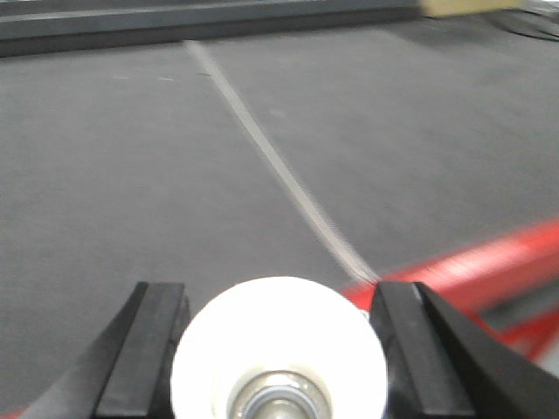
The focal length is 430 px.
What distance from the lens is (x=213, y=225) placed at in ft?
2.094

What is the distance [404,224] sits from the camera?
0.661m

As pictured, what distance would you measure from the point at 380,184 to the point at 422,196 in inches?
2.77

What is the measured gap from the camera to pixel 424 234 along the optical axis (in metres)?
0.647

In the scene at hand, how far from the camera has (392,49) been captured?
4.089 ft

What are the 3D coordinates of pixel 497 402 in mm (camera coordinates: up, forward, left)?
(-35, 73, -37)

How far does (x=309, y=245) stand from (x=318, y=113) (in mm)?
395

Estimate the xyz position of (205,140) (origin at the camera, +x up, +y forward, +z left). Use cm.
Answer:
(10.3, 81.5, 13.9)

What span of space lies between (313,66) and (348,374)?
42.75 inches

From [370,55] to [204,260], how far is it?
33.72 inches

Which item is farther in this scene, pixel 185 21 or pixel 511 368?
pixel 185 21

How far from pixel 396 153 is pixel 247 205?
0.318m

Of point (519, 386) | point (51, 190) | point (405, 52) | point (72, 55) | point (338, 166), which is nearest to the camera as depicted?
point (519, 386)

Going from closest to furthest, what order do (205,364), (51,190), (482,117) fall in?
(205,364) → (51,190) → (482,117)

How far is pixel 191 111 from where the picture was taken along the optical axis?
89.9cm

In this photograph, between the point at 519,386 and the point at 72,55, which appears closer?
the point at 519,386

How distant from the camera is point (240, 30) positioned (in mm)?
1209

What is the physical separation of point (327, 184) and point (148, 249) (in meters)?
0.309

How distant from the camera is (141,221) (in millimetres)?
637

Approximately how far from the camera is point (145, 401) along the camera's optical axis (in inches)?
3.14

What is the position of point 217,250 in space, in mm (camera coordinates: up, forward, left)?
(-77, 598, 86)

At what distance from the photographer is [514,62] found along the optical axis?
120.7 cm

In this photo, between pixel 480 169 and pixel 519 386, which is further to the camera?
pixel 480 169
